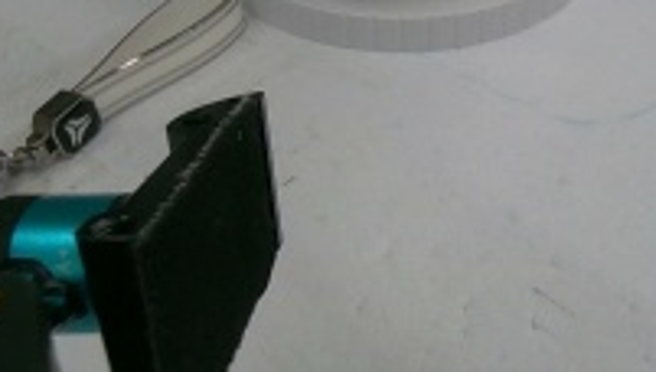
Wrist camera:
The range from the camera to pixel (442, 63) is 25.6 cm.
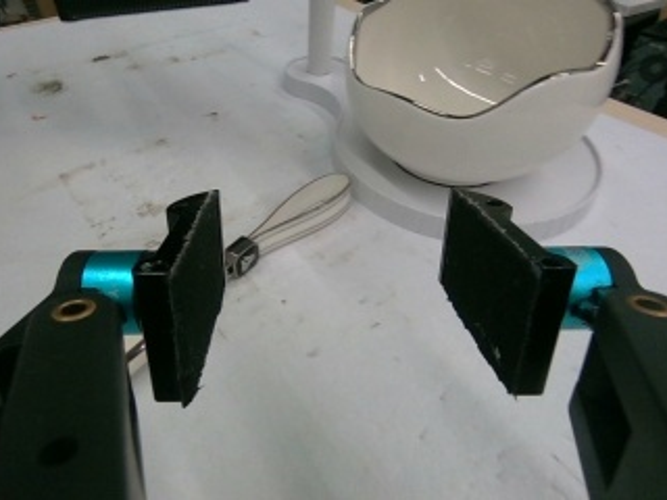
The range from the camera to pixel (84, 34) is 46.0 cm.
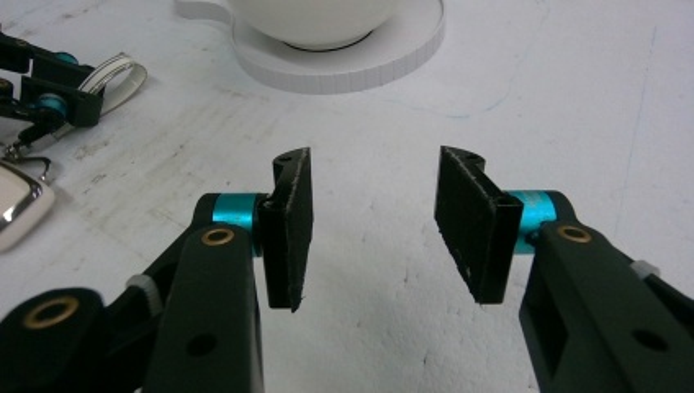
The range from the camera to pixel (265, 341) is 14.4 cm.
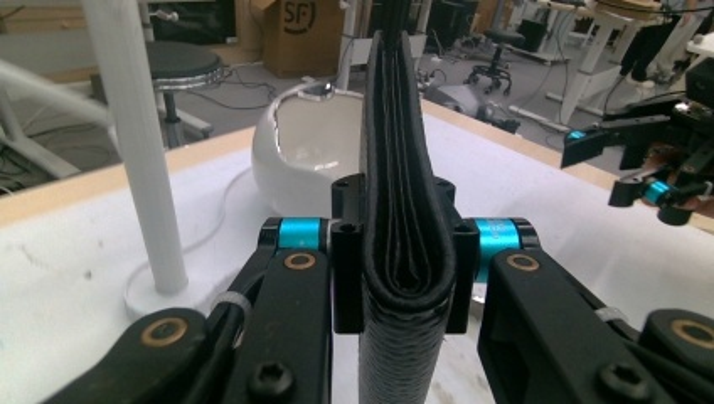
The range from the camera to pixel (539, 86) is 341.2 cm.
